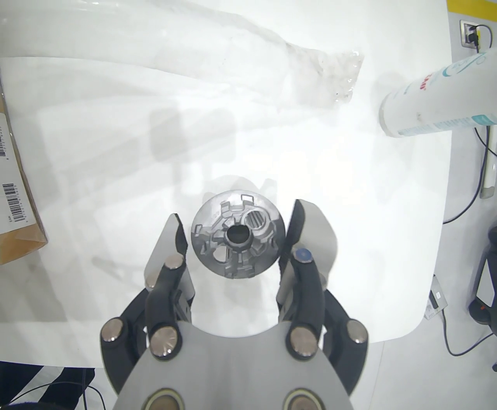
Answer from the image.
### the round grey metal disc near [237, 240] how wide
[cm] Number only.
5.4

### Need depth of the round grey metal disc near [237, 240] from the camera. [cm] Number only.
10.9

### Estimate the distance from the camera to the white bottle near [434, 105]. [cm] Number only.
10.0

### Please give distance of the white bottle near [434, 105] from the round grey metal disc near [237, 240]. [cm] Number only.
14.6

